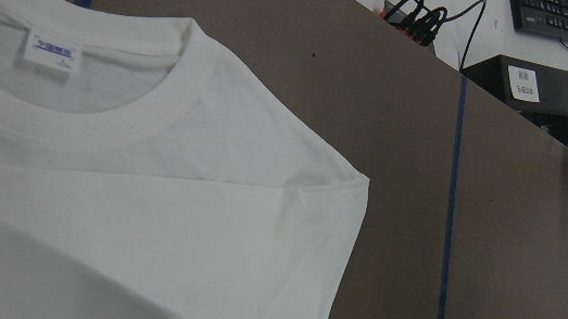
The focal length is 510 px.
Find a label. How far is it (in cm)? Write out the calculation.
Position in the image: (522, 79)
Opposite edges: (521, 68), (525, 101)
Apparent size = √((525 − 521)² + (101 − 68)²) = 33 px
Real size ≈ 5.3 cm
Depth = focal length × real size / apparent size = 510 × 5.3 / 33 = 81.9 cm
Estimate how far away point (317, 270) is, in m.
0.432
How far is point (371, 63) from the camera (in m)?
0.508
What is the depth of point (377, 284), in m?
0.483
